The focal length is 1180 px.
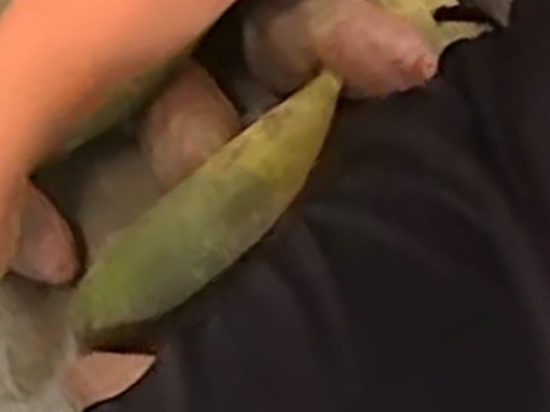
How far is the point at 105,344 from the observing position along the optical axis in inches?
27.60

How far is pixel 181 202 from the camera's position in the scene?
712 mm

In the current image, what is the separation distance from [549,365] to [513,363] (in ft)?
0.036

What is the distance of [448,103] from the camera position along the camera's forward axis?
1.418ft

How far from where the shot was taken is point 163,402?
0.953ft

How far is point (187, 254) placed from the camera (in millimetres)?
710

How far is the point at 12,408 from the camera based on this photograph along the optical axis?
71.2cm

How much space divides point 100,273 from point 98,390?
0.226 feet

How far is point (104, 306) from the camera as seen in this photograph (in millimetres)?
704

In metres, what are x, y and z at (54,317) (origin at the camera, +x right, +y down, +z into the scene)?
(-0.140, 0.071, 0.742)

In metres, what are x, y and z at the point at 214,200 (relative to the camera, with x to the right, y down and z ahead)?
(-0.037, -0.003, 0.704)

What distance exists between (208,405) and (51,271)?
478 mm

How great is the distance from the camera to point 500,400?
307mm

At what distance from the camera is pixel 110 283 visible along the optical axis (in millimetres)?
706

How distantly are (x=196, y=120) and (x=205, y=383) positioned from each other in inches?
18.07

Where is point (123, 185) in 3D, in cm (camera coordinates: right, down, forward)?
(-10.4, -1.4, 80.4)
